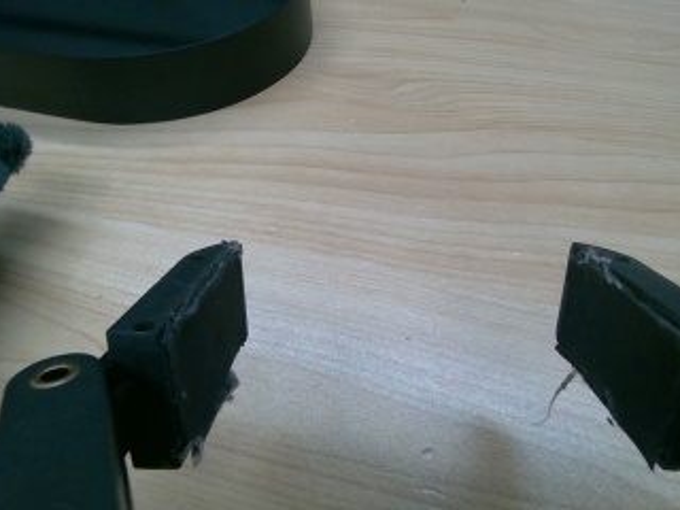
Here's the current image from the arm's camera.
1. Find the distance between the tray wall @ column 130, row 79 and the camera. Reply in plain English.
Measured from the camera, the tray wall @ column 130, row 79 is 183 mm away.
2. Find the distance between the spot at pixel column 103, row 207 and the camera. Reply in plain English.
Measured from the camera, the spot at pixel column 103, row 207 is 169 mm away.
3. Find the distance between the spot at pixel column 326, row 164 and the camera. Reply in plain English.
Measured from the camera, the spot at pixel column 326, row 164 is 180 mm away.
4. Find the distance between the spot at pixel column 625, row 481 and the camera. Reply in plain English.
Measured from the camera, the spot at pixel column 625, row 481 is 108 mm away.
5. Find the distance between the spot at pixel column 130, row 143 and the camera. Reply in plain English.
Measured from the camera, the spot at pixel column 130, row 143 is 191 mm away.
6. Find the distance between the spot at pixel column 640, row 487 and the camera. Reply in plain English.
Measured from the camera, the spot at pixel column 640, row 487 is 107 mm away.
